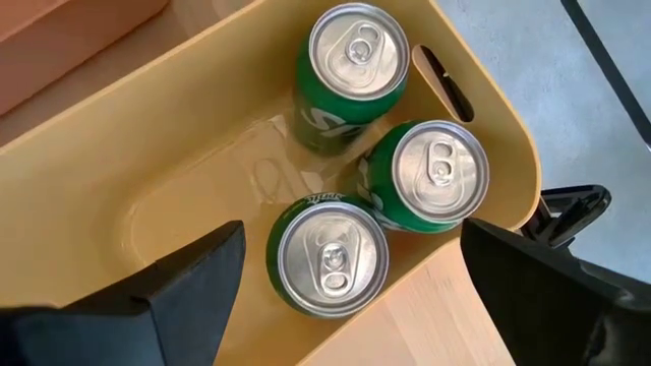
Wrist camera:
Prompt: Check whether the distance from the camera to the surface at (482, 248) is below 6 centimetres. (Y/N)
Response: N

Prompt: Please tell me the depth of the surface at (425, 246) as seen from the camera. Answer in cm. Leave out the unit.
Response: 23.1

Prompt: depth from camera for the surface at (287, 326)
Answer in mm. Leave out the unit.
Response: 263

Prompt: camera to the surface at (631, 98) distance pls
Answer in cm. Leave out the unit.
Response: 133.5

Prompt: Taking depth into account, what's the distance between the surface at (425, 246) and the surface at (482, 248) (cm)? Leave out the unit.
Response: 14.0

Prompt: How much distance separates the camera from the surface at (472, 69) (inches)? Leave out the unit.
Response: 7.6

